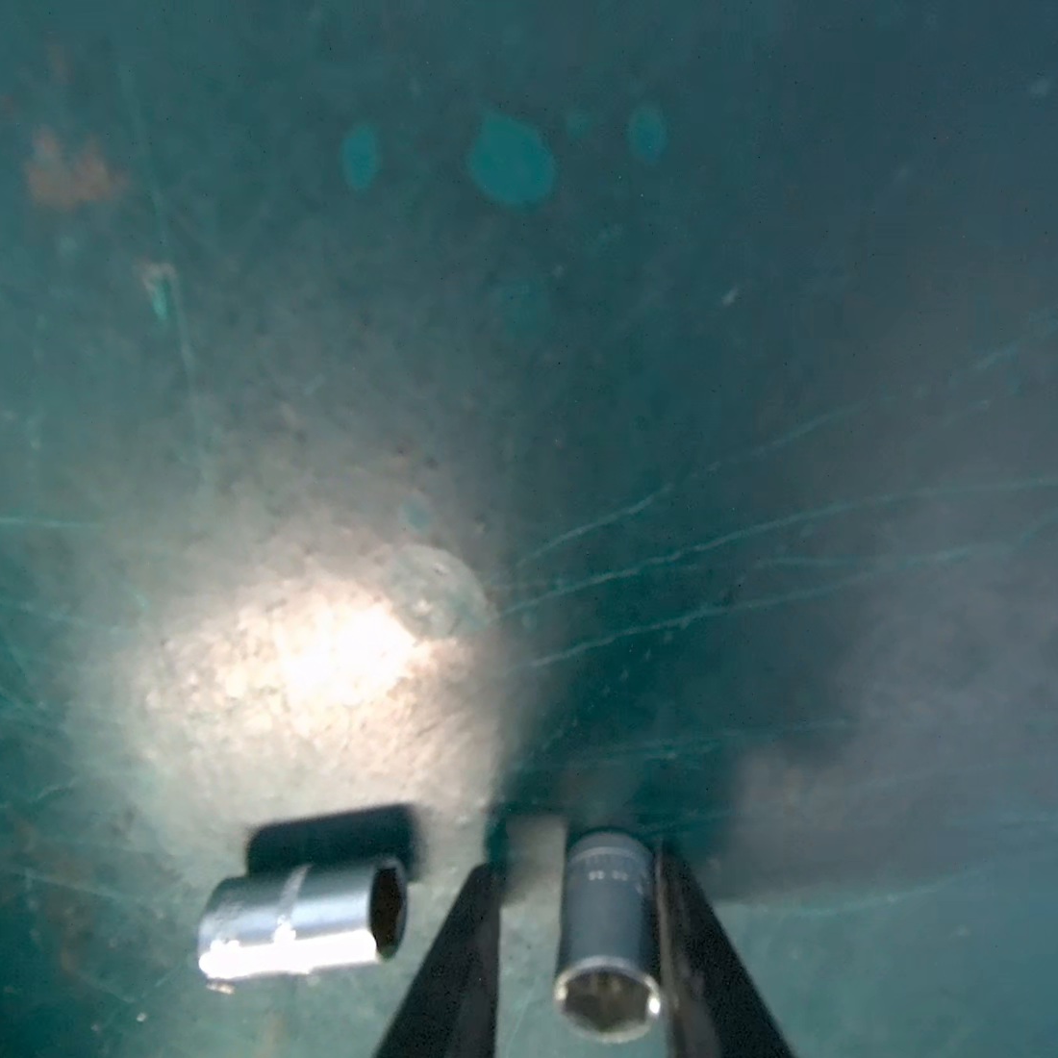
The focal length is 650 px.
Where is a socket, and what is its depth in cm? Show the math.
Pixel: (608, 930)
Edge pixels: (560, 938), (655, 934)
Size in pixels = sqrt((655 - 560)**2 + (938 - 934)**2) = 95 px
Physical size ~ 1.2 cm
Distance from the camera = focal length * physical size / size in pixels = 650 * 1.2 / 95 = 8.2 cm
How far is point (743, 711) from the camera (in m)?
0.08
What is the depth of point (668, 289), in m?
0.07
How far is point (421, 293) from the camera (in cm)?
6.7
